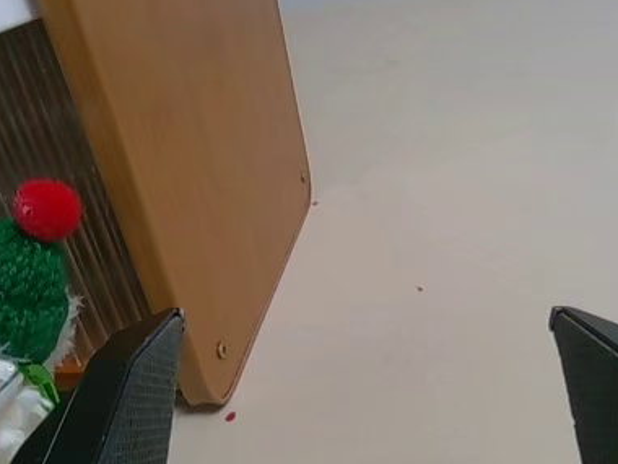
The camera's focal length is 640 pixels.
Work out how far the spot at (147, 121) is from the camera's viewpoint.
0.184m
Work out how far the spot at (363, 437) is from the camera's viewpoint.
0.201m
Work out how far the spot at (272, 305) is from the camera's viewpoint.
0.268m
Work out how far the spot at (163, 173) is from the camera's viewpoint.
0.190m
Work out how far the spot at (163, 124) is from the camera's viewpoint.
0.193m
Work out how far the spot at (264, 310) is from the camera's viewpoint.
0.264m
